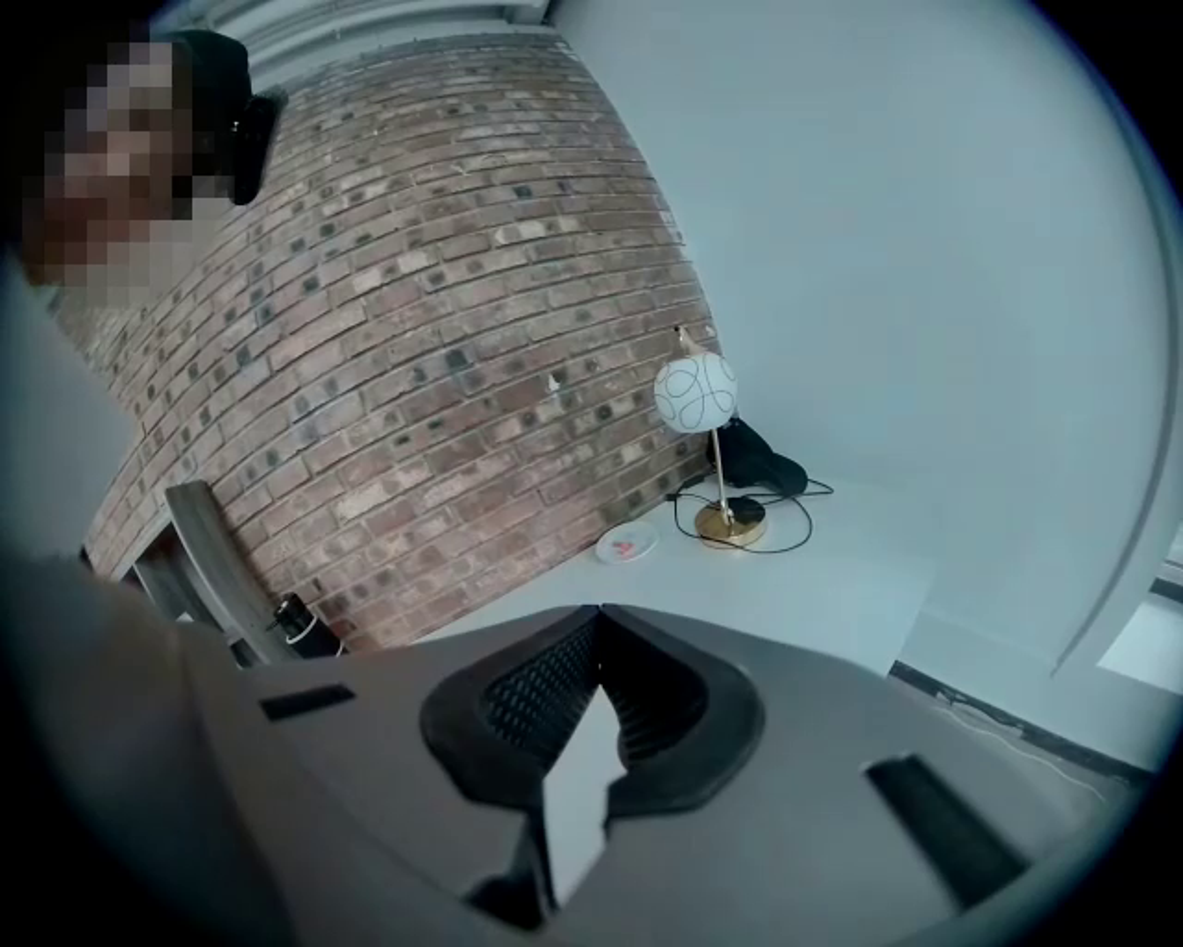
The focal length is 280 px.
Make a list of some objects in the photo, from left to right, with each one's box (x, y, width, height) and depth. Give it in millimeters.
small white dish: [595, 522, 65, 42], 644 mm
table lamp: [654, 329, 111, 220], 373 mm

